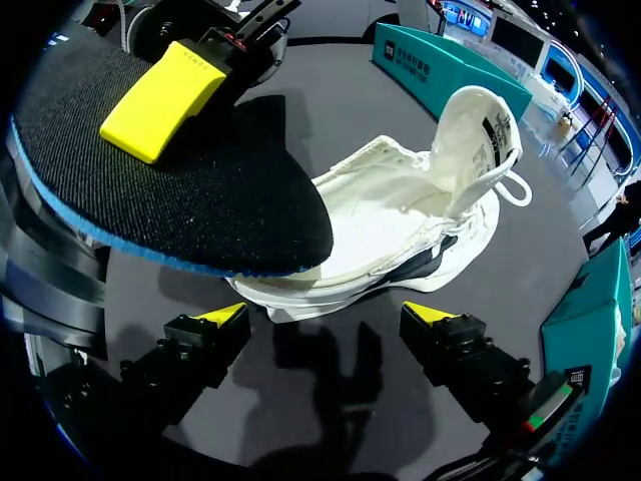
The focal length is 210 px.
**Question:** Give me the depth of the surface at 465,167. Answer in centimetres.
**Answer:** About 12.2 cm.

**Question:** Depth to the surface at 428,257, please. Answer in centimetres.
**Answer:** About 13.9 cm.

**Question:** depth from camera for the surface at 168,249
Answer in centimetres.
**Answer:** About 3.5 cm.

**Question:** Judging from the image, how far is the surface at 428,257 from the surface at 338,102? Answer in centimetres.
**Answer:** About 33.8 cm.

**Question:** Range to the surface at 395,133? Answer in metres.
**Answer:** About 0.307 m.

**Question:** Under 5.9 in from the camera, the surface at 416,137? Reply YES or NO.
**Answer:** NO.

